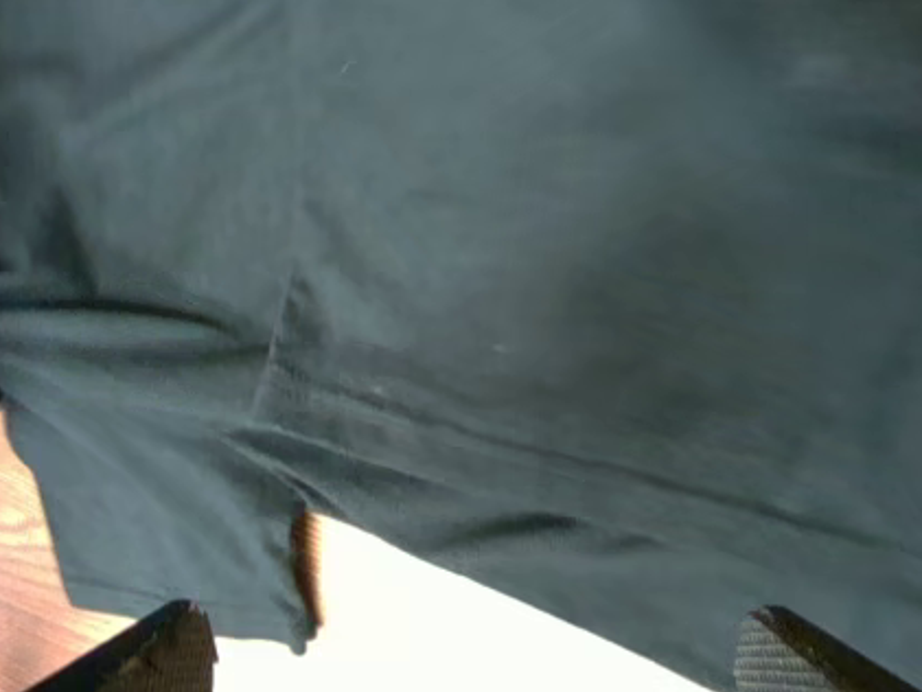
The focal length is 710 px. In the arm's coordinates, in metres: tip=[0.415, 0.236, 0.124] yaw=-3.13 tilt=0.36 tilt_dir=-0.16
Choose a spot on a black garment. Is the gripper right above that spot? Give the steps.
Black garment: at (614, 285)
Where the gripper would land: (631, 349)
Offset right in the image ≈ -0.006 m
Offset up in the image ≈ 0.019 m
Image right, in the arm's axes = (cos(yaw), sin(yaw)) = (cos(-3.13), sin(-3.13)) = (-1.000, -0.012)
Image up, in the arm's axes = (-sin(yaw), cos(yaw)) = (0.012, -1.000)
Move = offset right · image right + offset up · image up = -0.006 · (-1.000, -0.012) + 0.019 · (0.012, -1.000) = (0.006, -0.019) m
Target = tip + move = (0.415, 0.236) + (0.006, -0.019) = (0.421, 0.217) m
Distance to move = √(0.006² + (-0.019)²) = 0.01992 m
Lined up (within 0.02 m)? 0.01992 < 0.02, so yes
